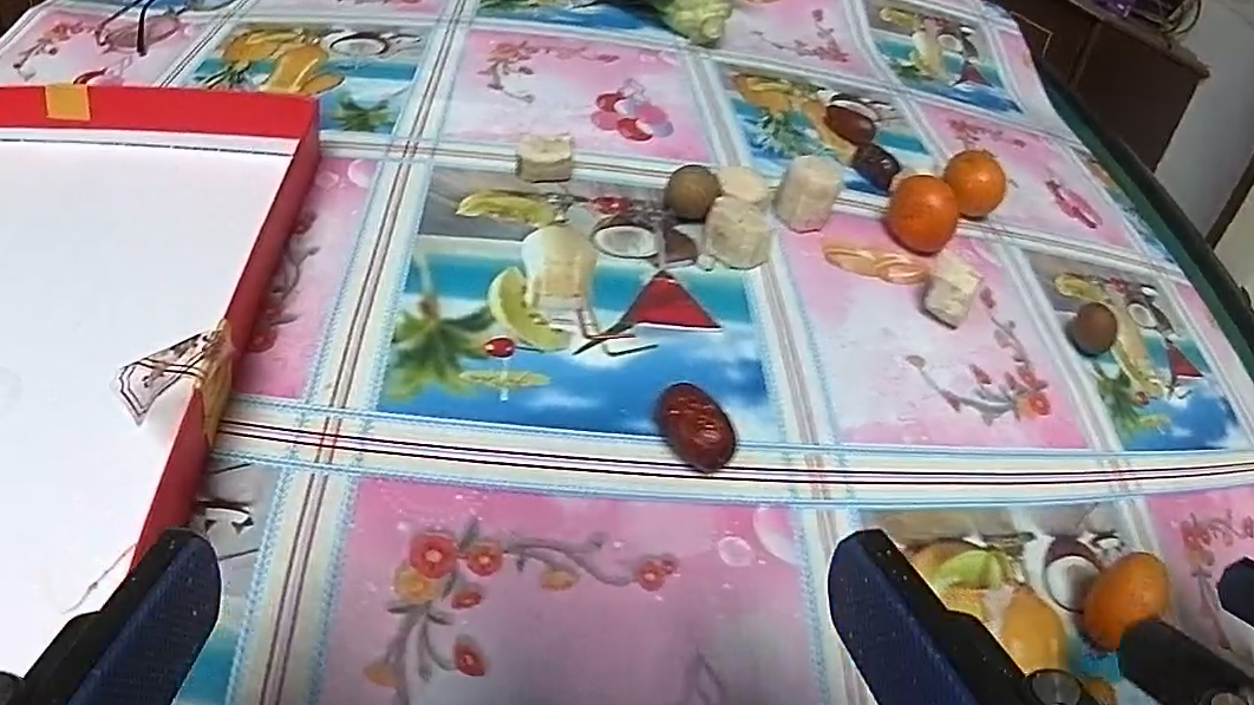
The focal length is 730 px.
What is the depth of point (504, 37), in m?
0.394
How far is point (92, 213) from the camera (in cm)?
24.6
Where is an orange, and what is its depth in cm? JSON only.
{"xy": [977, 176], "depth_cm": 30.0}
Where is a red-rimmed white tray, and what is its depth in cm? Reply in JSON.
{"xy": [104, 241], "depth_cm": 23.6}
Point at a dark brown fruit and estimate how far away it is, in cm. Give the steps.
Position in the image: (694, 428)
Opposite edges: (664, 388), (724, 465)
Size in pixels = sqrt((724 - 664)**2 + (465 - 388)**2) = 98 px
Physical size ~ 2.7 cm
Depth = focal length * physical size / size in pixels = 730 * 2.7 / 98 = 20.1 cm
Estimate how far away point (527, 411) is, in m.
0.212
